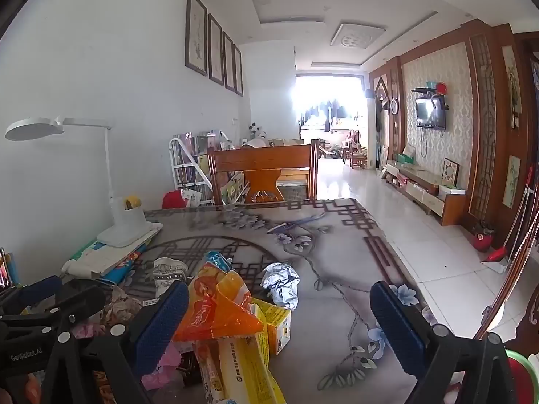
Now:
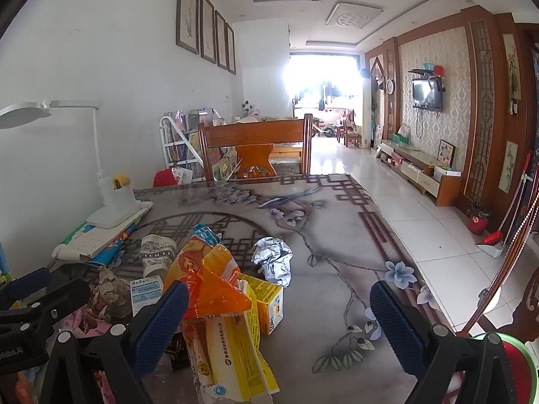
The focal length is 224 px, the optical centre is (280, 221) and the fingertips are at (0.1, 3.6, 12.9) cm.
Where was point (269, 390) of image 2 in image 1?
out of view
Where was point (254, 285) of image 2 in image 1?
[263, 308]
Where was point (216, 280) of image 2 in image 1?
[230, 304]
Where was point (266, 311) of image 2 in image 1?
[275, 333]
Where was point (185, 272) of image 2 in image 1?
[200, 296]
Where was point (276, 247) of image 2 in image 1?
[284, 273]
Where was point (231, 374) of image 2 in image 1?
[242, 390]
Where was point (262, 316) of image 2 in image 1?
[271, 337]
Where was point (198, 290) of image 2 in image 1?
[213, 313]
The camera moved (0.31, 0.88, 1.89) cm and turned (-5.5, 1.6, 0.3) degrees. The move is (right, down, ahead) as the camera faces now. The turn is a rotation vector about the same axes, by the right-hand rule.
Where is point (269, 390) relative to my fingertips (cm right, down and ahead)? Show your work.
In image 1: out of view, so can't triangulate
Estimated depth ≈ 14.4 cm
Right of the camera ≈ -0.9 cm
Down from the camera ≈ 13.8 cm
Offset = (right, down, depth) - fingertips = (-0.9, 13.8, 14.4) - (0.1, 3.6, 12.9) = (-1.0, 10.2, 1.5) cm
If I closed now, would that point be between the fingertips? no
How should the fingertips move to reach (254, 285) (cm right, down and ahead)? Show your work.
In image 1: (263, 308)
Lens distortion: small
With the camera's turn undone = (263, 308) rotated by (5.5, -1.6, -0.3) degrees = (258, 284)
Disparity in x = 258 - 254 = 4 px, too small to triangulate
Estimated depth ≈ 24.9 cm
Right of the camera ≈ -3.0 cm
Down from the camera ≈ 7.4 cm
Offset = (right, down, depth) - fingertips = (-3.0, 7.4, 24.9) - (0.1, 3.6, 12.9) = (-3.1, 3.8, 12.0) cm
If I closed now, would that point be between the fingertips? no
